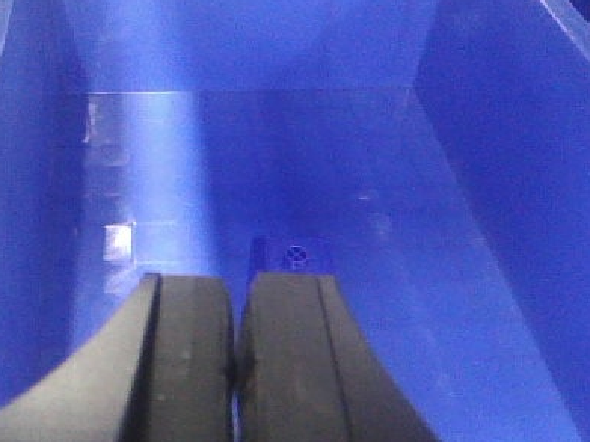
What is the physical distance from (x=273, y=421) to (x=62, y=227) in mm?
456

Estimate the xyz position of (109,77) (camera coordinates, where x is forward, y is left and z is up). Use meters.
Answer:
(0.605, 0.154, 0.119)

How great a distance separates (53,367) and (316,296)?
355 millimetres

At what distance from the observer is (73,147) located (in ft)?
1.863

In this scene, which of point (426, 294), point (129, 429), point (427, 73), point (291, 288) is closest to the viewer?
point (129, 429)

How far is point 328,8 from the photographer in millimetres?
597

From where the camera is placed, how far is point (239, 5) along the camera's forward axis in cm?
58.0

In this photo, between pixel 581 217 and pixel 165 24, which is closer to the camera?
pixel 581 217

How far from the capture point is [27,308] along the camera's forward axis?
1.350 feet

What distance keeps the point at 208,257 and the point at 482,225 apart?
197mm

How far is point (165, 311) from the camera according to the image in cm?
10.9

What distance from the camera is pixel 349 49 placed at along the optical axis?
0.629 metres

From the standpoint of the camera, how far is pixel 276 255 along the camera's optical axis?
16.70 inches

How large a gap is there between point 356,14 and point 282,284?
0.524 meters

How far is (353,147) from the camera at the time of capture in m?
0.607

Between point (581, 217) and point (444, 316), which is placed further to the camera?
point (444, 316)

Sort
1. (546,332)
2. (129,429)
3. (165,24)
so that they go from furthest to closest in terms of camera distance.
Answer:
(165,24), (546,332), (129,429)

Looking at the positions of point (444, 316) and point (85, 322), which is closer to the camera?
point (85, 322)

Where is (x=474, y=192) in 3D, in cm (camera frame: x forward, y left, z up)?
(56.3, -13.0, 2.2)

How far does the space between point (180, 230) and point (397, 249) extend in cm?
15.2

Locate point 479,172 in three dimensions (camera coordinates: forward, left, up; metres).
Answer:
(0.557, -0.132, 0.036)

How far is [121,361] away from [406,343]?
16.01 inches

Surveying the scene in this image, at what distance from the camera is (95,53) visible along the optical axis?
23.05 inches
